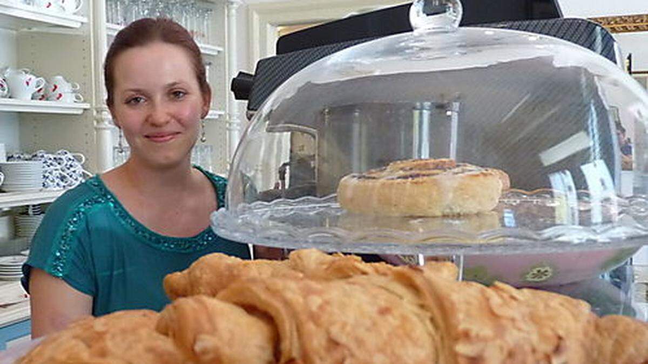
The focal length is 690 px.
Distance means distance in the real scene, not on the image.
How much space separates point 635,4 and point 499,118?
2.11 metres

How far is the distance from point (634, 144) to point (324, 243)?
375 mm

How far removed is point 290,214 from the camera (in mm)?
693

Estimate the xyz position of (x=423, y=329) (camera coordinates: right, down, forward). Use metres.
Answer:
(0.05, 0.07, 0.32)

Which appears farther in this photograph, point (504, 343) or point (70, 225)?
point (70, 225)

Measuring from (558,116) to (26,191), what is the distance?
202 cm

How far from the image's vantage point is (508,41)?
0.75 meters

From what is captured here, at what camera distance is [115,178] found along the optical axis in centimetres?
134

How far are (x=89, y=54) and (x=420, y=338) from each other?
2533mm

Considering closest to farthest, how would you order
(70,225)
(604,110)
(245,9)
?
(604,110), (70,225), (245,9)

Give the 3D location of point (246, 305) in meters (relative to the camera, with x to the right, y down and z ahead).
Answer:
(-0.04, 0.06, 0.32)

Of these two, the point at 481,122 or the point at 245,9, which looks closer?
the point at 481,122

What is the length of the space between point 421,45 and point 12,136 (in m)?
2.28

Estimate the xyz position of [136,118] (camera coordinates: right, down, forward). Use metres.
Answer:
(-0.34, -0.12, 1.26)

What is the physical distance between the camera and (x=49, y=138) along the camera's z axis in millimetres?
2656

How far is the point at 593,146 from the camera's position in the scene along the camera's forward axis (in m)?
0.68

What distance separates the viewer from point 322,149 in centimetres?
76

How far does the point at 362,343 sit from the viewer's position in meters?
0.30

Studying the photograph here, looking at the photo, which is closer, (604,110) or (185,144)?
(604,110)

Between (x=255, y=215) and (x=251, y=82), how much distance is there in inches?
26.7

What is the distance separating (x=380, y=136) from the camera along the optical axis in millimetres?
737

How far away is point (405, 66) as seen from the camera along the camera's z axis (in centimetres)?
76

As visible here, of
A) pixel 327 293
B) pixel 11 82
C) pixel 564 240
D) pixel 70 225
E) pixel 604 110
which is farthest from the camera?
pixel 11 82
